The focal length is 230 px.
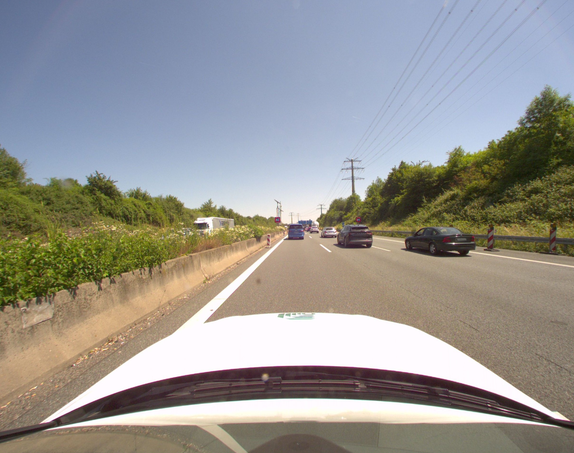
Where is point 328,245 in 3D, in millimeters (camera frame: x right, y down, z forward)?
(3338, 1497, 18287)

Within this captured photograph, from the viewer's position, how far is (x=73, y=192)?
32.8 m

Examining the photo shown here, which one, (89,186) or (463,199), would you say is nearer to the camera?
(463,199)

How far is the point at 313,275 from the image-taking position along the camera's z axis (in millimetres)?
7283

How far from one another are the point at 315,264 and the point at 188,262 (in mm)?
4899

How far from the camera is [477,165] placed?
27836 mm

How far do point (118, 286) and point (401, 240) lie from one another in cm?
2341

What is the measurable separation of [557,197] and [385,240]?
39.6 ft

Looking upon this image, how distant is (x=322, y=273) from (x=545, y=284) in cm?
550

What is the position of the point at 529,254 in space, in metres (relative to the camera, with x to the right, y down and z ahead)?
(11.61, 1.33, 10.74)

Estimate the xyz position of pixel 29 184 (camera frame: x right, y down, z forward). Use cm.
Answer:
(-3338, -538, 3096)

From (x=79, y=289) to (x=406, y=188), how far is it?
4452cm

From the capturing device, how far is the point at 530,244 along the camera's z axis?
12.5 meters

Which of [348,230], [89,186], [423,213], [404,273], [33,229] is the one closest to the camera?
[404,273]

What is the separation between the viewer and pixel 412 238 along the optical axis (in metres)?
13.6

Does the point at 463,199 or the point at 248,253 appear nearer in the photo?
the point at 248,253

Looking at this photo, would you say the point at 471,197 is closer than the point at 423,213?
Yes

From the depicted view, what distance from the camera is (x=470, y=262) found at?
29.1 ft

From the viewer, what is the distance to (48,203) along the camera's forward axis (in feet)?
88.3

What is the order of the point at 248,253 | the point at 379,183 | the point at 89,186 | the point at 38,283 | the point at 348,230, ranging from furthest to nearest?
the point at 379,183
the point at 89,186
the point at 348,230
the point at 248,253
the point at 38,283

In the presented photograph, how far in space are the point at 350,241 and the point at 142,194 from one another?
45.3 metres

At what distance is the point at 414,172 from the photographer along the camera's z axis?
38.5 m

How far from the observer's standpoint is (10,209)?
21.9 metres
